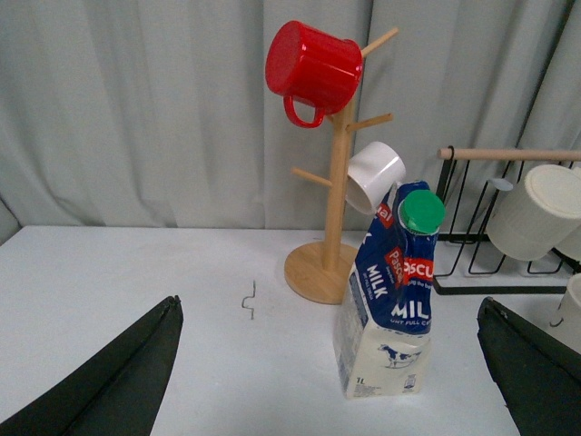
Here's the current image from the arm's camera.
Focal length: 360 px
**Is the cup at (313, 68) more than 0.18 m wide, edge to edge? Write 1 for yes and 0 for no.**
0

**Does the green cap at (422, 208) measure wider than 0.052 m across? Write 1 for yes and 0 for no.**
0

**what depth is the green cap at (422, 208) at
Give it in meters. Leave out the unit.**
0.253

